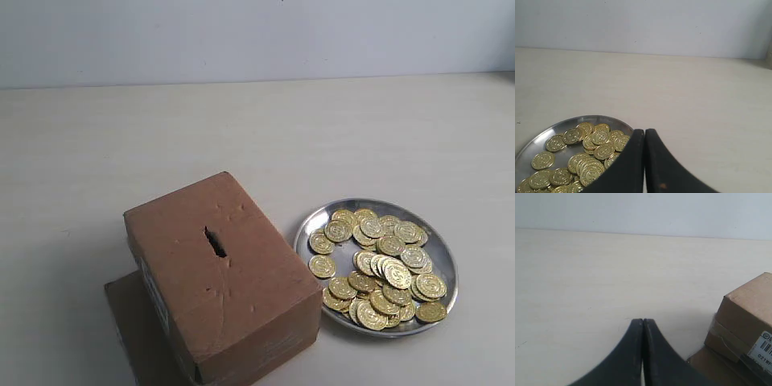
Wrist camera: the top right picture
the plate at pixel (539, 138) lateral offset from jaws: 17.7 cm to the left
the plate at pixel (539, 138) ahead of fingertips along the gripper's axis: 19.6 cm
